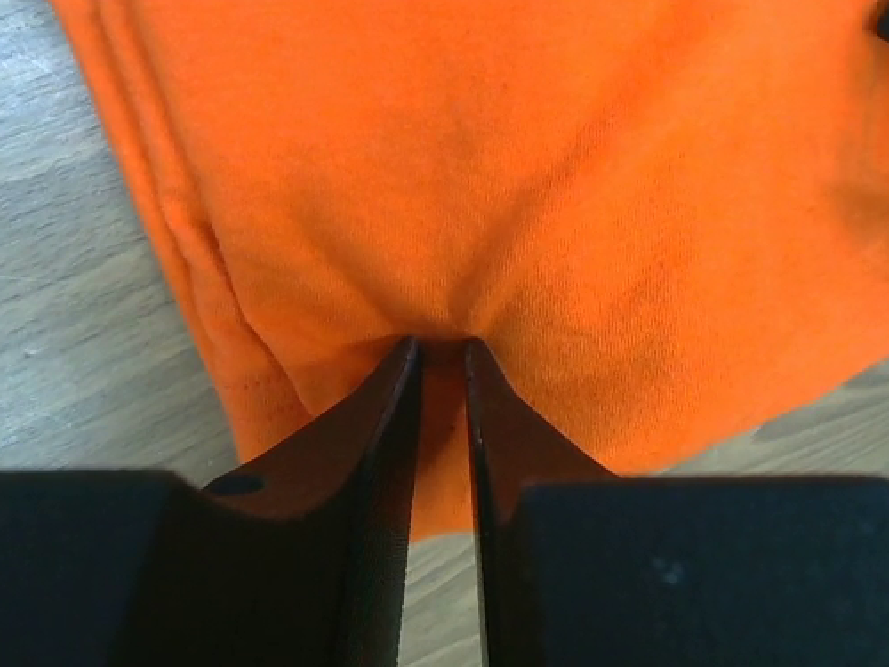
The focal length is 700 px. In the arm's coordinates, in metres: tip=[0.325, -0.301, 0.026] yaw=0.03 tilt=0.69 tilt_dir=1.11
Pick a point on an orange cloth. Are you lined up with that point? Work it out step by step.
Orange cloth: at (553, 96)
Spot straight below the gripper: (439, 354)
Gap right in the picture ~ 0.023 m
Gap up in the picture ~ 0.053 m
Picture right, in the arm's axes = (cos(yaw), sin(yaw)) = (cos(0.03), sin(0.03)) = (1.000, 0.030)
Picture up, in the arm's axes = (-sin(yaw), cos(yaw)) = (-0.030, 1.000)
Move = gap right * picture right + gap up * picture up = 0.023 * (1.000, 0.030) + 0.053 * (-0.030, 1.000) = (0.021, 0.054) m
New position = tip + move = (0.325, -0.301) + (0.021, 0.054) = (0.346, -0.247) m
Length of the move = sqrt(0.021**2 + 0.054**2) = 0.058 m
Lined up (within 0.02 m)? 0.058 >= 0.02, so no
